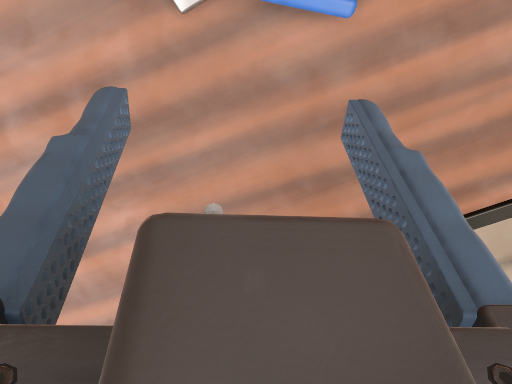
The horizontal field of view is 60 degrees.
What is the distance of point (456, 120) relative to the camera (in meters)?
0.328

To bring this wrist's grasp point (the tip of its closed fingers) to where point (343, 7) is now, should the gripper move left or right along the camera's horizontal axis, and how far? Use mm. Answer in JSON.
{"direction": "right", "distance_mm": 59}

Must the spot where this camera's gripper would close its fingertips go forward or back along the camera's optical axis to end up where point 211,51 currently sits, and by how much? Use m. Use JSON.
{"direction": "forward", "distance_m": 0.124}

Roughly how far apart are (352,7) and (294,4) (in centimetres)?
3.6

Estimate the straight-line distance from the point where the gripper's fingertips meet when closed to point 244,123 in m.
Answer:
0.157

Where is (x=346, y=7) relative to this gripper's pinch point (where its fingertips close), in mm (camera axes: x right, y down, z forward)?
(61, -82, 99)

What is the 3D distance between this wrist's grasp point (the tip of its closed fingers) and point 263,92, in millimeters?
148

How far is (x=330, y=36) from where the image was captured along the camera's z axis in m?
0.287

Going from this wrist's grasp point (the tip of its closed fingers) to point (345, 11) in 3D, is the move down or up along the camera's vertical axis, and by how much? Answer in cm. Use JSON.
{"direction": "up", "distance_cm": 8.0}

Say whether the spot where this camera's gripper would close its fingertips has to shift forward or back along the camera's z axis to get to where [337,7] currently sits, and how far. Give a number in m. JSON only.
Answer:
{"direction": "forward", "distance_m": 0.098}

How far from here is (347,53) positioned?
0.295 metres

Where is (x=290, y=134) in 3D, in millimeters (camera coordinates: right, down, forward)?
(26, -43, 328)

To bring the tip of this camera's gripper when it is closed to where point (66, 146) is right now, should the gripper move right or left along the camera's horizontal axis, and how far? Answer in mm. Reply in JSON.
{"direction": "left", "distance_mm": 46}

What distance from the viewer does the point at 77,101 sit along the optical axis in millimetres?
305

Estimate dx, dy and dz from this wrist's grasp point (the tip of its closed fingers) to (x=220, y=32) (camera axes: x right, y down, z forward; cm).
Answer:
(-1.6, -7.3, 11.7)

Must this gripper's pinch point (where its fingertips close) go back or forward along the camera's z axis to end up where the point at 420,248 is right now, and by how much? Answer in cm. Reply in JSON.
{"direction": "back", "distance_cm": 6.4}

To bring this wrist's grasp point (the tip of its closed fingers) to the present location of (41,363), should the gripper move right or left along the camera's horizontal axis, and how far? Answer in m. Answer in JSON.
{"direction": "left", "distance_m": 0.022}

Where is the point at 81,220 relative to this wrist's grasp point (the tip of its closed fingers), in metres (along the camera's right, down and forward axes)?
(-0.037, 0.037, -0.056)
